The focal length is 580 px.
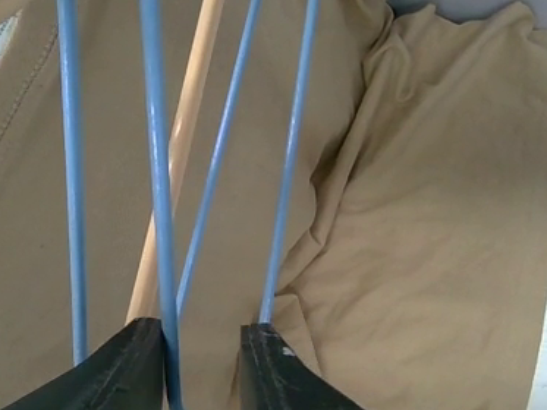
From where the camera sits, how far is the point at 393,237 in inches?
19.85

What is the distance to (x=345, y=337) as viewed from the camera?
484 millimetres

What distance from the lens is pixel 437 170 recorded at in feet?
1.68

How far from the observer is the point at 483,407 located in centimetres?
44.1

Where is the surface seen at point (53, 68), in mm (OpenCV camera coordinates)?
(-79, -49, 205)

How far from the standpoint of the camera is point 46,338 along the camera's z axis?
0.26 m

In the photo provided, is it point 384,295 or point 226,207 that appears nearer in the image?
point 226,207

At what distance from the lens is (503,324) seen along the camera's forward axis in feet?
1.50

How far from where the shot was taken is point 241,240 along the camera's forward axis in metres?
0.40

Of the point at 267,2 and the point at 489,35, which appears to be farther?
the point at 489,35

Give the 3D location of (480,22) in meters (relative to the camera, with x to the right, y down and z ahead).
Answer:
(0.180, -0.159, 0.540)

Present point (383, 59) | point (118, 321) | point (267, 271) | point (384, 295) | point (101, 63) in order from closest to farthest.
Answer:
point (101, 63), point (118, 321), point (267, 271), point (384, 295), point (383, 59)

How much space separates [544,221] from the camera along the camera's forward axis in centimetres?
47.7

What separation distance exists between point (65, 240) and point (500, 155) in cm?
38.5

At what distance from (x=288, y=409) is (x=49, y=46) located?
0.555 feet

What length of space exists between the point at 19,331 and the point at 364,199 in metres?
0.34

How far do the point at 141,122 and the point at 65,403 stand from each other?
0.19 metres

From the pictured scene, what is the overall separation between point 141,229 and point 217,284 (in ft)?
0.39

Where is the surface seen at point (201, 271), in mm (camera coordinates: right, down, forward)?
(-46, 43, 365)

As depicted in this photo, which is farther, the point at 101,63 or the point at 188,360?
the point at 188,360

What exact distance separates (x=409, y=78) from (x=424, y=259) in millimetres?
164

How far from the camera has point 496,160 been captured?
0.50 m

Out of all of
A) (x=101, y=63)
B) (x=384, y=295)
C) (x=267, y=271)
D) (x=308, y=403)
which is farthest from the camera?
(x=384, y=295)
